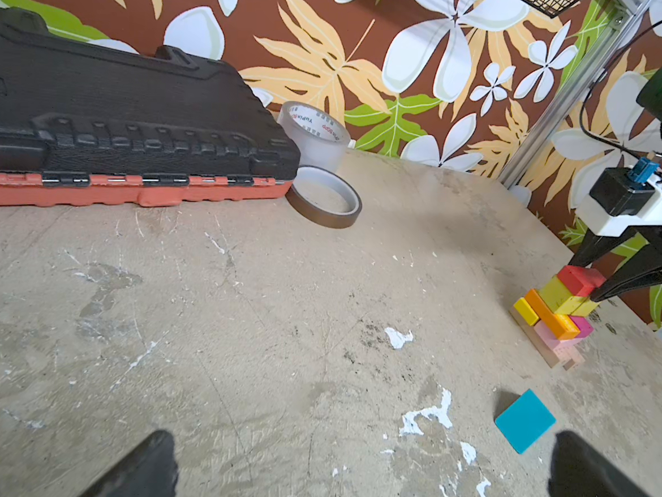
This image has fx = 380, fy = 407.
If you counted objects on each side of the photo's vertical midline, which side's count, right or left, would leave out the yellow block at column 521, row 305?
Left.

If this photo were flipped upside down, would the yellow block at column 521, row 305 appear below the teal block at column 525, row 420?
Yes.

Which way, left or right, is the wrong direction to pan the camera to centre the red block at column 581, row 279?
Left.

Poking the yellow block at column 521, row 305 so it moves away from the image's vertical centre line: left or right side?
Left.

